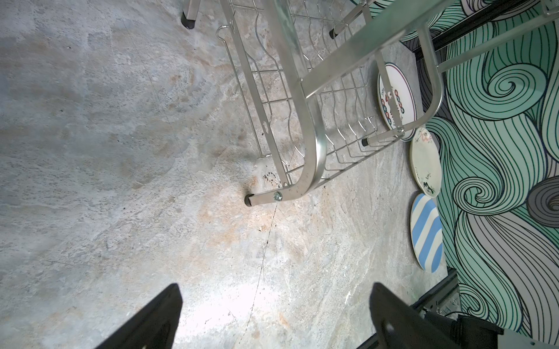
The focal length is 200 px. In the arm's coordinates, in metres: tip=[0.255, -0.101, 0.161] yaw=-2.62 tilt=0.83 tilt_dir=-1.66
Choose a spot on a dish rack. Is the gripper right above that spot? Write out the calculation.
Dish rack: pixel (327, 70)
Going straight down, the gripper lands at: (200, 250)
Offset right in the picture ≈ 0.027 m
Offset up in the picture ≈ 0.110 m
Picture right, in the arm's axes = (cos(yaw), sin(yaw)) = (cos(-2.62), sin(-2.62)) = (-0.867, -0.498)
Picture up, in the arm's axes = (-sin(yaw), cos(yaw)) = (0.498, -0.867)
Move = offset right × picture right + offset up × picture up = 0.027 × (-0.867, -0.498) + 0.110 × (0.498, -0.867) = (0.031, -0.109) m
Goal = tip + move = (0.255, -0.101) + (0.031, -0.109) = (0.286, -0.210) m
Distance to move = √(0.031² + (-0.109)²) = 0.113 m
Lined up (within 0.02 m)? 0.113 ≥ 0.02, so no
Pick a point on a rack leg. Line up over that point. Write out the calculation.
Rack leg: pixel (189, 17)
Going straight down, the gripper lands at: (200, 250)
Offset right in the picture ≈ -0.032 m
Offset up in the picture ≈ 0.256 m
Picture right, in the arm's axes = (cos(yaw), sin(yaw)) = (cos(-2.62), sin(-2.62)) = (-0.867, -0.498)
Picture up, in the arm's axes = (-sin(yaw), cos(yaw)) = (0.498, -0.867)
Move = offset right × picture right + offset up × picture up = -0.032 × (-0.867, -0.498) + 0.256 × (0.498, -0.867) = (0.155, -0.206) m
Goal = tip + move = (0.255, -0.101) + (0.155, -0.206) = (0.410, -0.307) m
Distance to move = √(0.155² + (-0.206)²) = 0.258 m
Already lined up (within 0.02 m)? 0.258 ≥ 0.02, so no
